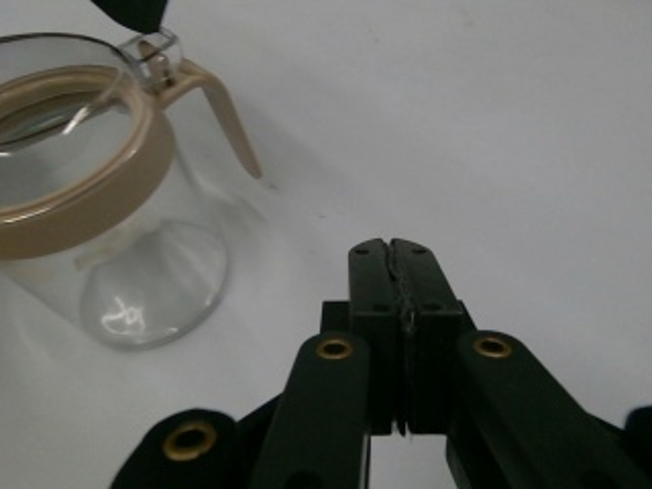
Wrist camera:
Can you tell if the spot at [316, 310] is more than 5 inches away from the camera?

yes

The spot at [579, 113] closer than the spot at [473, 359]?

no

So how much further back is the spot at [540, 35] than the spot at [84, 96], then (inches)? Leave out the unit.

5.4

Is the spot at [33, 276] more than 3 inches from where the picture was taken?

yes

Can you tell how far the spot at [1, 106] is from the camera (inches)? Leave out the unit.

6.6

